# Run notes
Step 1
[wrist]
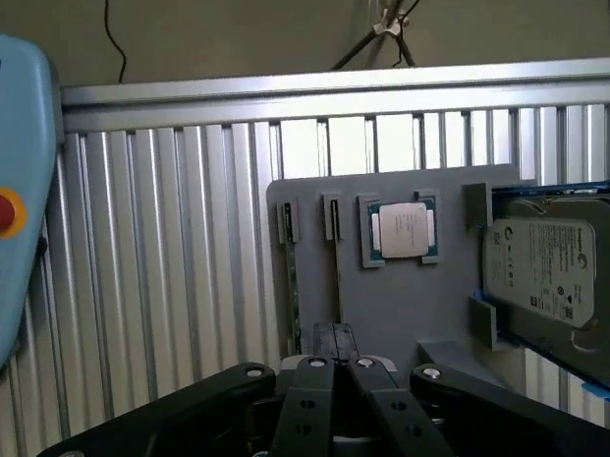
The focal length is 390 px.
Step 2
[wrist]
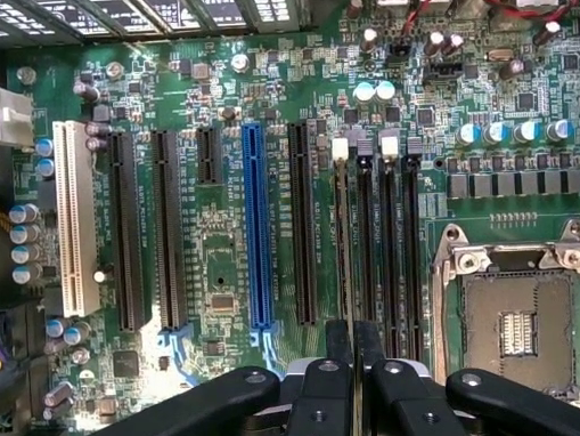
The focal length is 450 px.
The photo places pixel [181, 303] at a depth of 0.211 metres.
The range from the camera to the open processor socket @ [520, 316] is 0.200 metres.
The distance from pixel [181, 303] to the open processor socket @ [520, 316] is 0.156 metres.
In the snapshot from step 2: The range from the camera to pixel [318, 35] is 0.204 metres.
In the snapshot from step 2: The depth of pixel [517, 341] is 0.201 metres.
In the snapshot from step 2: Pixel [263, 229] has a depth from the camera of 0.201 metres.
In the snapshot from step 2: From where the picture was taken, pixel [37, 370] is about 0.212 metres away.
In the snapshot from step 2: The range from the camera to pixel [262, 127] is 0.208 metres.
